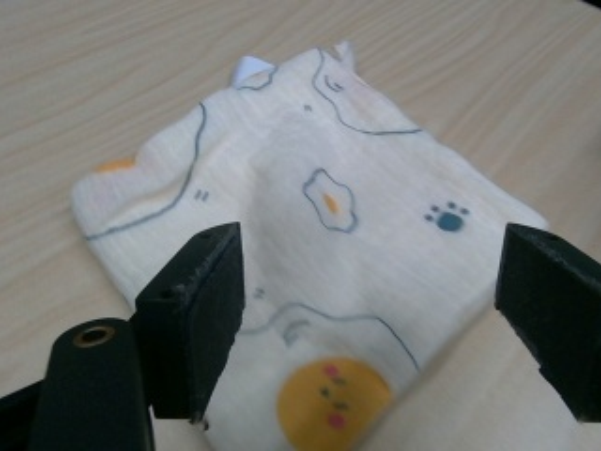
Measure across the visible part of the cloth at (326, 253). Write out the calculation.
True size: about 14.5 cm
Edge pixels: (220, 91), (410, 382)
Apparent size = sqrt((410 - 220)^2 + (382 - 91)^2) = 348 px
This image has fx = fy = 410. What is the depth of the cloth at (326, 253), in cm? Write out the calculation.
Distance = focal length * true size / apparent size = 410 * 14.5 / 348 = 17.1 cm
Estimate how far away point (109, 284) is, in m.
0.156
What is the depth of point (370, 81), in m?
0.241
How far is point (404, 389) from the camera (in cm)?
14.4
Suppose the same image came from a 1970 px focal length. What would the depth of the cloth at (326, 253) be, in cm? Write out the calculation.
Distance = focal length * true size / apparent size = 1970 * 14.5 / 348 = 82.1 cm
